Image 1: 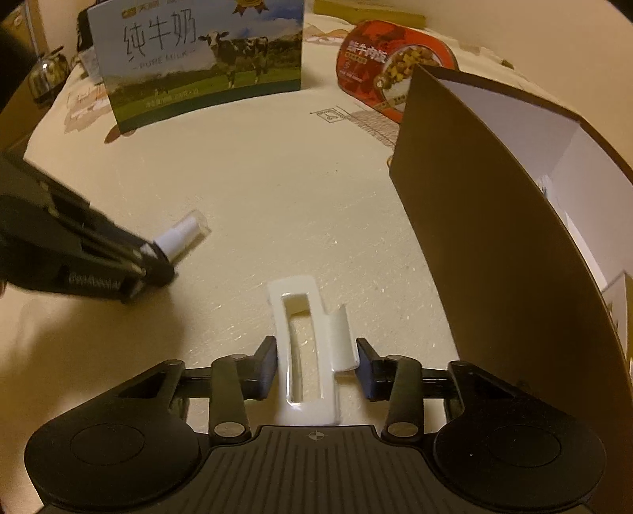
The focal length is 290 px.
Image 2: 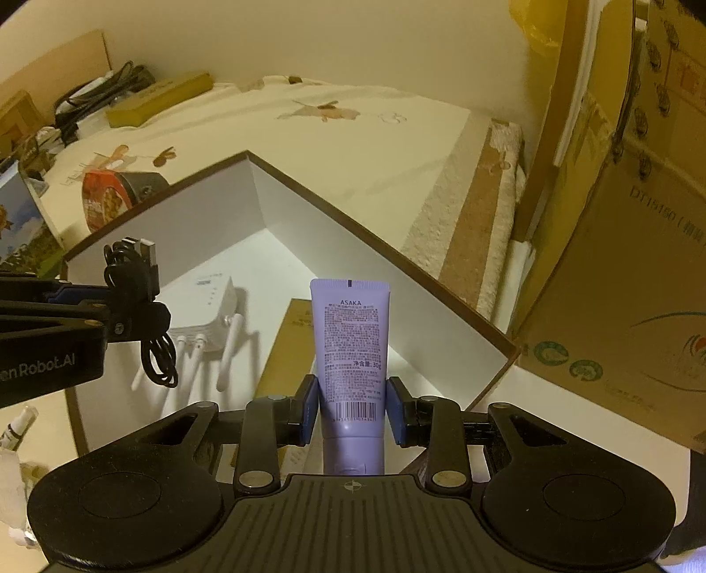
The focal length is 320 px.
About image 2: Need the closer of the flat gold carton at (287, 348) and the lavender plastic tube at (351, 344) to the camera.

lavender plastic tube

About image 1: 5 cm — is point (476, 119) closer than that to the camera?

No.

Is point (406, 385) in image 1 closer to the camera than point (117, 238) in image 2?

Yes.

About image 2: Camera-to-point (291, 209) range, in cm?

31.2

